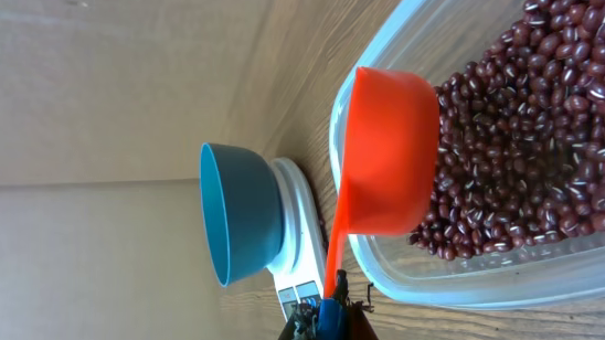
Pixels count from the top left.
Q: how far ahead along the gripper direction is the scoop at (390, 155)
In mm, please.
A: 36 millimetres
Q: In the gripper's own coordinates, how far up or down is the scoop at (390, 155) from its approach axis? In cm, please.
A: up 3.5 centimetres
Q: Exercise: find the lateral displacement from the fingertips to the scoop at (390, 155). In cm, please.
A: right 1.6 centimetres
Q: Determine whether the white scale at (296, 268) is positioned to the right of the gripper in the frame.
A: no
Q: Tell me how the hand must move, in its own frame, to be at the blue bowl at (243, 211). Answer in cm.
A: left 9.6 centimetres, then down 9.2 centimetres, then forward 24.0 centimetres
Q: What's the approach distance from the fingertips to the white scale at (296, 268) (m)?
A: 0.271 metres
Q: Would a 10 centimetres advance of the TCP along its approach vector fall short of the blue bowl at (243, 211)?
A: yes
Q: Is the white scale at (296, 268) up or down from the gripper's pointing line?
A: down
